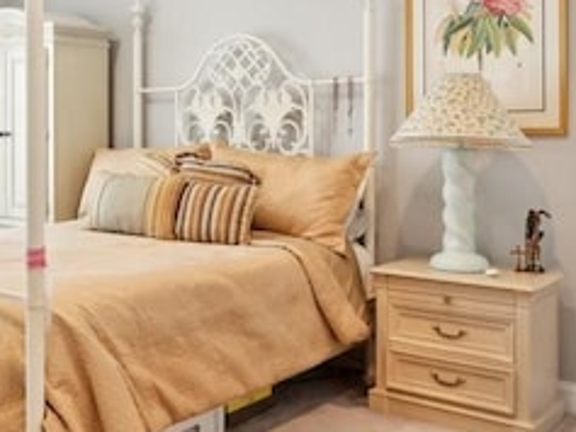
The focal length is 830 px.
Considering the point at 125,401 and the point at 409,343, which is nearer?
the point at 125,401

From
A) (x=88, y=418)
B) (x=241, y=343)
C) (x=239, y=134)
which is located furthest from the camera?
(x=239, y=134)

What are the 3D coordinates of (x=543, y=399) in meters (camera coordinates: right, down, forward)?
(0.93, 0.68, 3.39)

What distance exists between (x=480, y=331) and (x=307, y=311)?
0.65m

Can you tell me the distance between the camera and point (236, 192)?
363 centimetres

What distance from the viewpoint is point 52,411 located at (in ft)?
7.52

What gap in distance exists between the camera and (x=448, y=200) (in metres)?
3.52

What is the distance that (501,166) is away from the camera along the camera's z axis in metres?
3.77

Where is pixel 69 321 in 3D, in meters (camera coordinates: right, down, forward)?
(-0.64, 0.31, 2.38)

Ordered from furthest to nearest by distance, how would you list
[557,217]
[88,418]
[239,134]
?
[239,134] > [557,217] > [88,418]

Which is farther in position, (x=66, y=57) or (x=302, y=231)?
(x=66, y=57)

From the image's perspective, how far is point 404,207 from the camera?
3981mm

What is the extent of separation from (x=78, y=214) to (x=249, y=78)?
1275 mm

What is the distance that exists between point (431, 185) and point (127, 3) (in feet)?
7.08

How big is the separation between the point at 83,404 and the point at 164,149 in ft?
7.47

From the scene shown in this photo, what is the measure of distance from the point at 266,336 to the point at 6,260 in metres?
1.03

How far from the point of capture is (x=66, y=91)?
15.0ft

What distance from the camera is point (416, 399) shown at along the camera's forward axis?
11.4 feet

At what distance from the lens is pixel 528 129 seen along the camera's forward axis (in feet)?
12.1

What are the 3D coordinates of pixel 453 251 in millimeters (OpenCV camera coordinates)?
(642, 131, 3505)

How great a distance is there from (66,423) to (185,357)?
1.85 ft

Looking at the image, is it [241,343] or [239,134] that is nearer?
[241,343]

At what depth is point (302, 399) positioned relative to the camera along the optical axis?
12.2 feet
